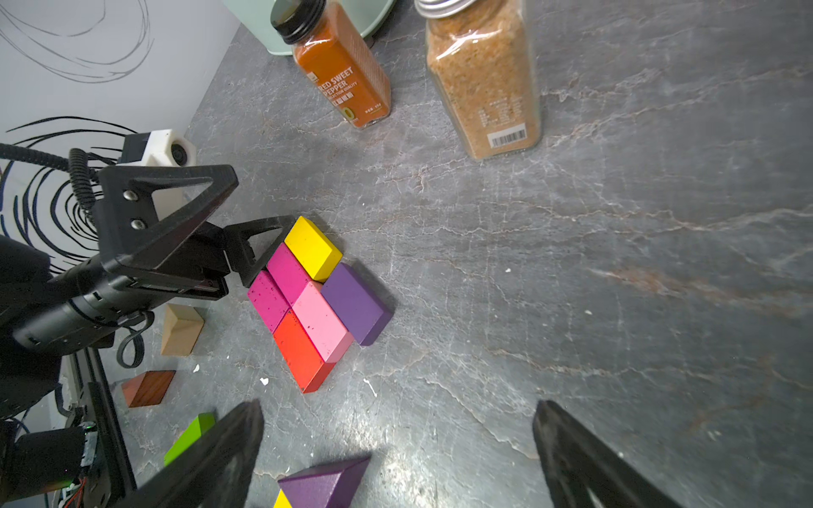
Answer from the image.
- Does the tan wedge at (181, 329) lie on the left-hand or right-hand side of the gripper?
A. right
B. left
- B
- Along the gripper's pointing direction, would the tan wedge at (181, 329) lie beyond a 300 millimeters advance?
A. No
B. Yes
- A
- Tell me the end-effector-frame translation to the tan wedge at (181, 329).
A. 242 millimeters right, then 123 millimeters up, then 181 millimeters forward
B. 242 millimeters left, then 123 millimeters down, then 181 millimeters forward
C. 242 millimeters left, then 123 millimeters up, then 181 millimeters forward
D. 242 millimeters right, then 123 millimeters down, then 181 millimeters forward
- B
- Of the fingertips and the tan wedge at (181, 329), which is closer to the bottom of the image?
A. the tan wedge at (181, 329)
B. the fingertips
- B
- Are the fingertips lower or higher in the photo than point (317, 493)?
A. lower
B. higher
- B
